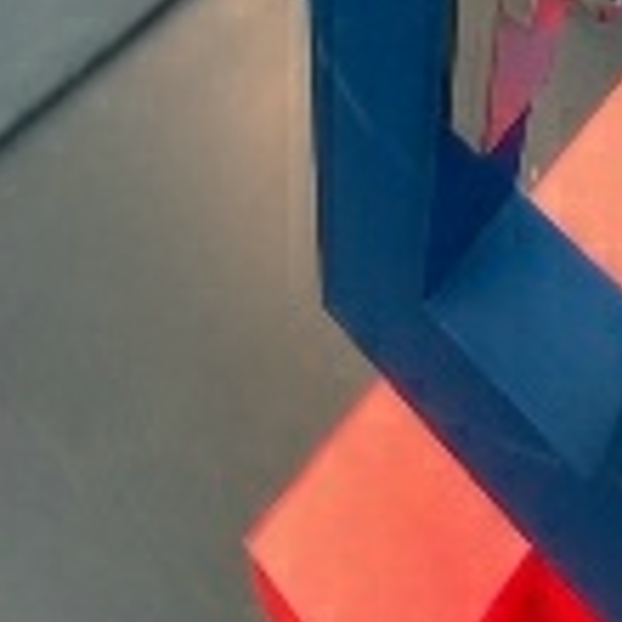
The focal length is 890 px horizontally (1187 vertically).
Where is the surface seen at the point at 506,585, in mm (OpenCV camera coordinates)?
(58, 61, 267)

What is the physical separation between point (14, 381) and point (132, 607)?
3.62 inches

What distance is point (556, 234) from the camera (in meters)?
0.178

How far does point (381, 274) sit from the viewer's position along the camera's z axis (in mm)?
178

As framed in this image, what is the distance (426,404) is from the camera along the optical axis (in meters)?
0.193

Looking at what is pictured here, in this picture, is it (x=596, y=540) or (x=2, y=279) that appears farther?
(x=2, y=279)

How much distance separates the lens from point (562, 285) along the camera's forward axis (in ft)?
0.568

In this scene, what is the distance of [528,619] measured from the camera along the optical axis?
0.304 metres

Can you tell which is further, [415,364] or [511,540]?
[511,540]

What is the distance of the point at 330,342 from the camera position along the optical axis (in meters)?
0.367

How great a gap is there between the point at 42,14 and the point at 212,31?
8.2 cm

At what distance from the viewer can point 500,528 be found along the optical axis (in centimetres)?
27.3

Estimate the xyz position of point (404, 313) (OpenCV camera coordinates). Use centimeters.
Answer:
(1.9, 0.0, 17.9)

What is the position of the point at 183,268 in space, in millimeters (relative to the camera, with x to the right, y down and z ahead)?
(-55, -14, 387)

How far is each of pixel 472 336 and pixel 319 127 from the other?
0.042 m

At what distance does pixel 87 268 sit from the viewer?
39.1cm

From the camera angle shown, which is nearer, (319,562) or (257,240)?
(319,562)

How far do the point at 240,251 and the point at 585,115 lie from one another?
0.168 m

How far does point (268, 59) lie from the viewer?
434 millimetres

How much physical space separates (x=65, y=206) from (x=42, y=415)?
0.262 feet

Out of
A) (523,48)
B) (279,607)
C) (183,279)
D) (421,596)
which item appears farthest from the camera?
(183,279)

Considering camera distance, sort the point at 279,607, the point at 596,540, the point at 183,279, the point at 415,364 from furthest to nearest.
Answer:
the point at 183,279, the point at 279,607, the point at 415,364, the point at 596,540

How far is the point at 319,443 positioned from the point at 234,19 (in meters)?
0.185
